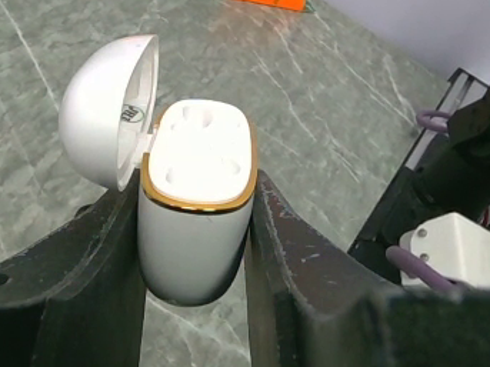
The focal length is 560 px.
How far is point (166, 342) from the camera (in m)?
0.331
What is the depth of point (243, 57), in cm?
58.5
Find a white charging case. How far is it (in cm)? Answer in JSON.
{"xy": [199, 159], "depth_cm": 11.3}
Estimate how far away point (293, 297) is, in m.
0.069
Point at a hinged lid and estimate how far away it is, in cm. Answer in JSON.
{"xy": [109, 96], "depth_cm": 10.4}
